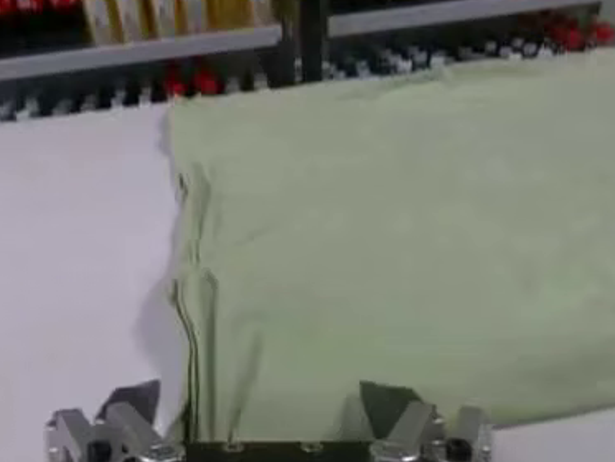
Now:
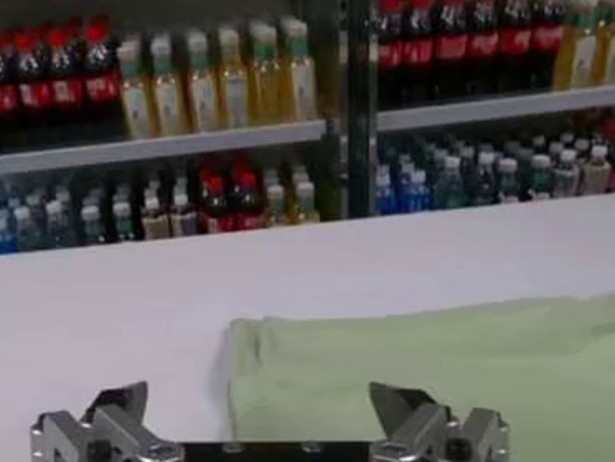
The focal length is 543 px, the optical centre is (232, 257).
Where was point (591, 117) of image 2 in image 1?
[542, 22]
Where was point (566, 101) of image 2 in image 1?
[514, 3]
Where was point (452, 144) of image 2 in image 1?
[407, 49]
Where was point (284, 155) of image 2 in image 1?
[248, 65]
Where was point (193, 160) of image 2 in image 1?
[157, 70]
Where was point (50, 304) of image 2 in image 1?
[8, 158]
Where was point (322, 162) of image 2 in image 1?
[280, 68]
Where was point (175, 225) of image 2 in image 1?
hidden
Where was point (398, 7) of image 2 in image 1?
out of view
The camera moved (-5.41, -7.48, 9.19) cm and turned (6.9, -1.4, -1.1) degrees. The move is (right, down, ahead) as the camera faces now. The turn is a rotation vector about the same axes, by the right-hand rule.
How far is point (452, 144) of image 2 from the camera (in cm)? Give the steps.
In image 1: (407, 49)
Lens distortion: small
Without the rotation = (407, 49) rotated by (-6.9, 1.4, 1.1) degrees = (418, 123)
Parallax in x = 418 − 452 = -34 px
Pixels from centre = 418 − 232 = 186 px
Depth = (focal length × move right − pixels from centre × move ahead) ÷ parallax = (543 × (-5.41) − 186 × 9.19) ÷ (-34) = (-2937.63 − 1709.34) ÷ (-34) = -4646.97 ÷ (-34) = 136.7 cm
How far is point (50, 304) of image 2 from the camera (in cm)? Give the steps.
In image 1: (8, 158)
Lens distortion: small
Without the rotation = (8, 158) rotated by (-6.9, 1.4, 1.1) degrees = (28, 221)
Parallax in y = 221 − 304 = -83 px
Pixels from centre = 221 − 257 = -36 px
Depth = (focal length × move down − pixels from centre × move ahead) ÷ parallax = (543 × (-7.48) − (-36) × 9.19) ÷ (-83) = (-4061.64 − (-330.84)) ÷ (-83) = -3730.8 ÷ (-83) = 44.9 cm
